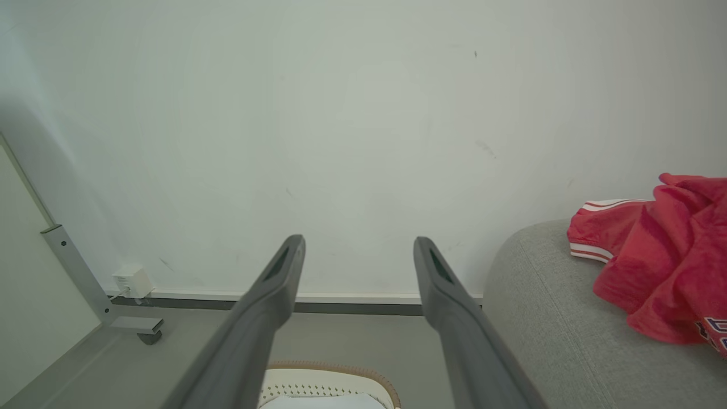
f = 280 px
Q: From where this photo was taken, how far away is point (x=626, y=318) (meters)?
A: 0.231
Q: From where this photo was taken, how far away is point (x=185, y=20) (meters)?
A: 0.525
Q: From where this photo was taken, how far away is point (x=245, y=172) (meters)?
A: 0.655
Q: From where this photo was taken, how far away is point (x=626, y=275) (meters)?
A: 0.238
